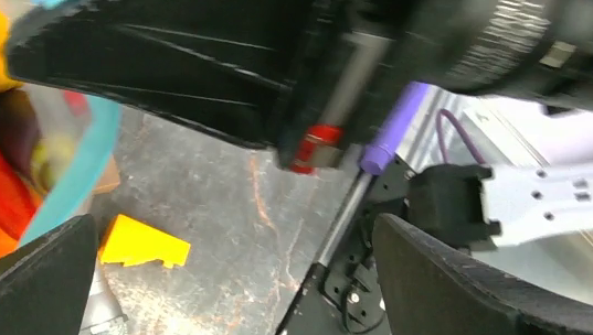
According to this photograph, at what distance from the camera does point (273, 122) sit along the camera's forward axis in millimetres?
142

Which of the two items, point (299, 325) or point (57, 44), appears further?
point (299, 325)

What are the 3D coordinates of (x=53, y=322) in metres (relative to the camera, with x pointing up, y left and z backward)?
(-0.037, 0.057, -0.106)

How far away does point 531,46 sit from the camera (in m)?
0.125

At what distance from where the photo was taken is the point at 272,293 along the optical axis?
17.87 inches

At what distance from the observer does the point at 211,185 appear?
17.60 inches

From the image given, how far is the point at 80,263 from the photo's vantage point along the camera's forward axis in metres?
0.125

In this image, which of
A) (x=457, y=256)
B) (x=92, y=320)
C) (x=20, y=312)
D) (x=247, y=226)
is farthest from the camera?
(x=247, y=226)

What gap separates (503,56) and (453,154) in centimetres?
55.2

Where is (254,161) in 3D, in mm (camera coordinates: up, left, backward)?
(6, 44, -481)

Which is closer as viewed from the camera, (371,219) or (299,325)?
(299,325)

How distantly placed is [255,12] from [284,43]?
12 mm

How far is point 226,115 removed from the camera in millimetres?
143

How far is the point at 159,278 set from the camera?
39.6 centimetres

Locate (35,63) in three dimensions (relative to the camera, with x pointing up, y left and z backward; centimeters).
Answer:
(2.9, 7.2, -12.4)

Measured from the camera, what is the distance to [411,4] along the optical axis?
0.111 meters

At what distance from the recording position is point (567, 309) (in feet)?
0.267

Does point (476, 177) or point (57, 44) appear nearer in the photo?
point (57, 44)

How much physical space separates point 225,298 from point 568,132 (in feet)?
1.800

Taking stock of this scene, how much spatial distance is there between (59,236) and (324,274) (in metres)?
0.398

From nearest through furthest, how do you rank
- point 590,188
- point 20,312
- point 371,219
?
1. point 20,312
2. point 590,188
3. point 371,219
